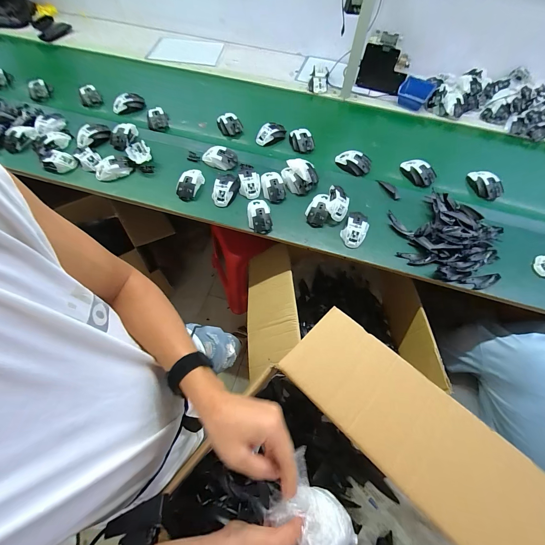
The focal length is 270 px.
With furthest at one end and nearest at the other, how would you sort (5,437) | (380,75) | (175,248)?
(175,248) > (380,75) > (5,437)

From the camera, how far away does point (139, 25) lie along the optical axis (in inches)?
49.28

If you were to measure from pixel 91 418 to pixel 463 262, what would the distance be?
0.860 metres

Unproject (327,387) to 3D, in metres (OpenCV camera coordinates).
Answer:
(0.097, 0.202, 0.470)

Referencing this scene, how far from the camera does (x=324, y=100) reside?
1098 mm

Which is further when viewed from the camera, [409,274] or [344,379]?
[409,274]

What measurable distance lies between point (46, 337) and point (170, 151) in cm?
85.2

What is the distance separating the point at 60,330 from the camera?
23.0 centimetres

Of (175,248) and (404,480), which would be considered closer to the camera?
(404,480)

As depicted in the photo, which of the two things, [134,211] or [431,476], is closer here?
[431,476]

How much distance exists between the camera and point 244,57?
1306 mm

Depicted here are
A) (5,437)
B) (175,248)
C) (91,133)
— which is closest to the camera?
(5,437)

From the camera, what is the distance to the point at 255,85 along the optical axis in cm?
111.8

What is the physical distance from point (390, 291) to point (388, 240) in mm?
282

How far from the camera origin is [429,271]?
0.724 meters

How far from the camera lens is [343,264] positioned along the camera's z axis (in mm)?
1027

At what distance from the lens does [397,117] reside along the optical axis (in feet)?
3.405

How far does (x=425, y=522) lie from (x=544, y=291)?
2.141ft

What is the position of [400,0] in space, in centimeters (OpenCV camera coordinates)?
(50.0, -106.1, 104.3)

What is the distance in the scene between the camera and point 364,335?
53.7cm

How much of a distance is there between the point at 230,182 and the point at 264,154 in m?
0.204

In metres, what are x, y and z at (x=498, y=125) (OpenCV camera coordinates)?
(0.879, -0.572, 1.038)

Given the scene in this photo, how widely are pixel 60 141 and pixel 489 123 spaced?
1573 millimetres
